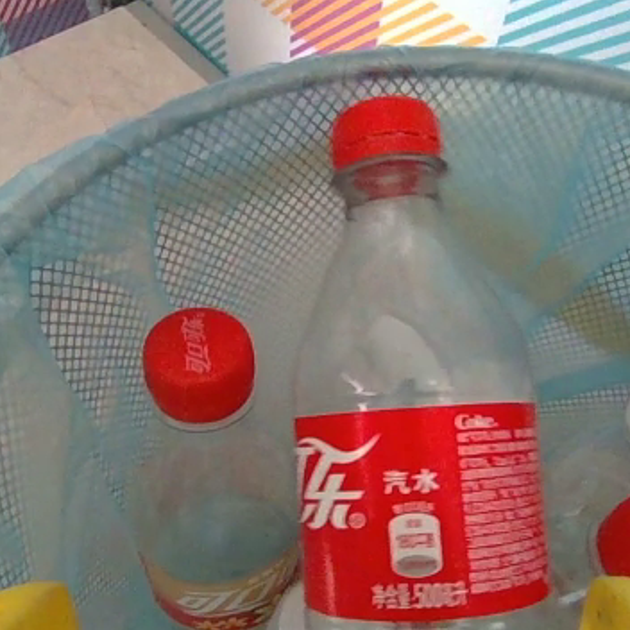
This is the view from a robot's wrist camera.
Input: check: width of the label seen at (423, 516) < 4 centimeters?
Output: No
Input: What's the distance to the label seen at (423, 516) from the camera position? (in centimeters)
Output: Approximately 15 centimeters
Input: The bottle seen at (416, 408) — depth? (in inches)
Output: Approximately 6 inches
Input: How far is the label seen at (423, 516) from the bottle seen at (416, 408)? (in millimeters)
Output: Approximately 24 millimeters
